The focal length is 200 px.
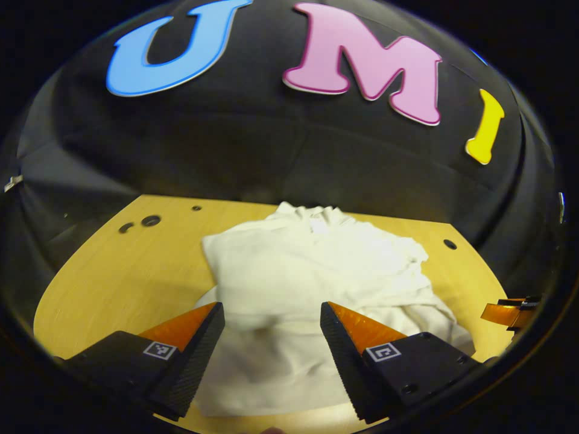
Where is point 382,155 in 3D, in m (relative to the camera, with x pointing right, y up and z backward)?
(0.207, 0.155, -0.371)

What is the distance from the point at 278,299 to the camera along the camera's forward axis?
0.839 ft

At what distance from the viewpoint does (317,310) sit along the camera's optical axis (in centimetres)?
24.4

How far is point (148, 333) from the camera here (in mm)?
69

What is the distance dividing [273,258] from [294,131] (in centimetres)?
27.4

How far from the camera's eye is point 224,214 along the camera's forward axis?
0.456m

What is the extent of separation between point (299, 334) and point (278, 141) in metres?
0.378

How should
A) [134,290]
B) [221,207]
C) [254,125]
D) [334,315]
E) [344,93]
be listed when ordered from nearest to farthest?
[334,315]
[134,290]
[344,93]
[254,125]
[221,207]

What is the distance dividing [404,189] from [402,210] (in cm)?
8.6

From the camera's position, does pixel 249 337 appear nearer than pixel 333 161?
Yes

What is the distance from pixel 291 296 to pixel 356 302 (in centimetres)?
10.3

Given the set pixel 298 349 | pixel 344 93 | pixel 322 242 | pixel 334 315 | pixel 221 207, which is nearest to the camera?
pixel 334 315

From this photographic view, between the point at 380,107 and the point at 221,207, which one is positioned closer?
the point at 380,107

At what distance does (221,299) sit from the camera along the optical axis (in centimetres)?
24.0

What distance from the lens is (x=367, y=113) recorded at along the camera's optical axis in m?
0.299

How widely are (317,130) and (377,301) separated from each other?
0.361m

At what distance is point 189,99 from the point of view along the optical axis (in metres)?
0.269

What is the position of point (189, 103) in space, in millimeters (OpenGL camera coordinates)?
(-188, 254, -278)

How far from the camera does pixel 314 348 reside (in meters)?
0.186

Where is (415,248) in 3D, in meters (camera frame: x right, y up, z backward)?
(0.290, -0.077, -0.367)

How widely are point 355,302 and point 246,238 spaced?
24.0cm

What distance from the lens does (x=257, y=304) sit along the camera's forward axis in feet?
0.797
